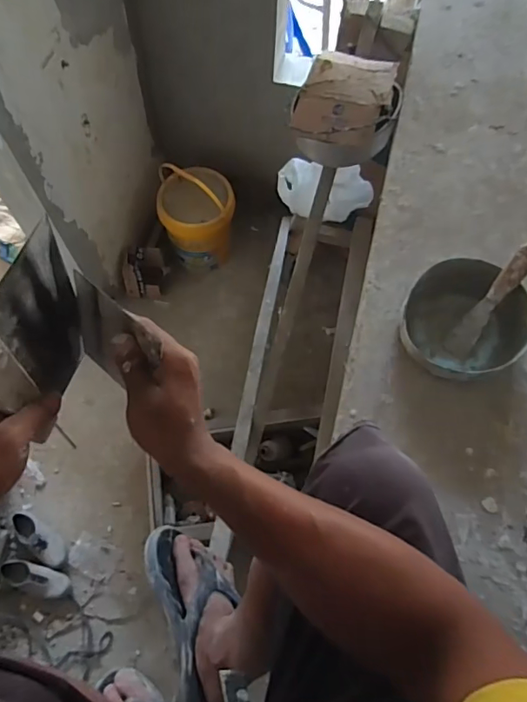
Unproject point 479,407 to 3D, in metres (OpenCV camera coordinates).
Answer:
(0.282, 0.075, 0.673)

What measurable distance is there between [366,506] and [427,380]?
0.321 metres

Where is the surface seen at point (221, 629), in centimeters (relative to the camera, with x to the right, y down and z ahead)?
(-5.7, 35.6, 62.3)

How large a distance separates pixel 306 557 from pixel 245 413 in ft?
2.326

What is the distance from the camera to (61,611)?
171.5 cm

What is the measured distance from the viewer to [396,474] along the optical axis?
42.4cm

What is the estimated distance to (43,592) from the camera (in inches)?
67.19

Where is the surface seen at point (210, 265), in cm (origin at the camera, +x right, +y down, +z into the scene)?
(-25.0, -39.5, 220.7)

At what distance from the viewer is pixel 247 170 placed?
2049mm

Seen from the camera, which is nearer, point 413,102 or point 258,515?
point 258,515

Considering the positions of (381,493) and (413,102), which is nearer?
(381,493)

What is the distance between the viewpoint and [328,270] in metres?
2.160

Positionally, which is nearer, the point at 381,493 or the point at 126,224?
the point at 381,493

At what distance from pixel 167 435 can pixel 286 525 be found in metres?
0.112

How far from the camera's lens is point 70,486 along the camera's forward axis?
1.901 m

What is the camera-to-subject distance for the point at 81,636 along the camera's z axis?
66.70 inches

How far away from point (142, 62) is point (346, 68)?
1.212m

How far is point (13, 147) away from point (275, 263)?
850 mm

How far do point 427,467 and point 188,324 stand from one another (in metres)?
1.732

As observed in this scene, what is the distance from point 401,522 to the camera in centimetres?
40.8

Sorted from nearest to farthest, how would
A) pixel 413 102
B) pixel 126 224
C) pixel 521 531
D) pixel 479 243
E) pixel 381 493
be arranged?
pixel 381 493
pixel 521 531
pixel 479 243
pixel 413 102
pixel 126 224

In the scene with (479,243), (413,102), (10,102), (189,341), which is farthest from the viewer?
(189,341)

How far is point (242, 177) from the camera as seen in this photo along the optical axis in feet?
6.819
